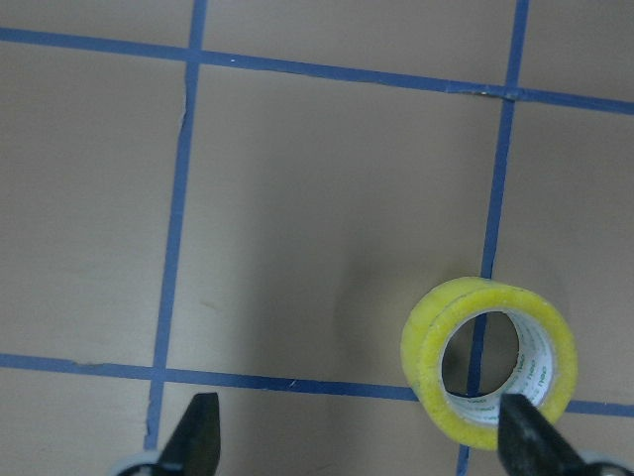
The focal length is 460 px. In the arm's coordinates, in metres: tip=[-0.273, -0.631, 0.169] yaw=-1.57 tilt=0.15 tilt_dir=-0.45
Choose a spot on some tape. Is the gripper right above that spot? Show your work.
Tape: pixel (545, 372)
Spot straight below the gripper: (322, 319)
Offset right in the picture ≈ 0.155 m
Offset up in the picture ≈ -0.035 m
Picture right, in the arm's axes = (cos(yaw), sin(yaw)) = (cos(-1.57), sin(-1.57)) = (0.001, -1.000)
Picture up, in the arm's axes = (-sin(yaw), cos(yaw)) = (1.000, 0.001)
Move = offset right × picture right + offset up × picture up = 0.155 × (0.001, -1.000) + (-0.035) × (1.000, 0.001) = (-0.035, -0.155) m
Target = tip + move = (-0.273, -0.631) + (-0.035, -0.155) = (-0.308, -0.786) m
Distance to move = √((-0.035)² + (-0.155)²) = 0.159 m
Lined up (within 0.02 m)? 0.159 ≥ 0.02, so no
